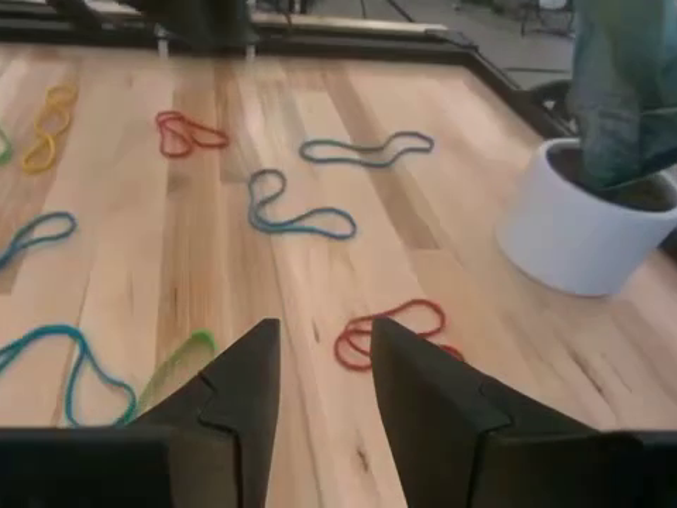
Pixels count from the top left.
lateral move to align with the white plant pot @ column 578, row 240: right 0.185 m
lens-to-white plant pot distance: 0.302 m
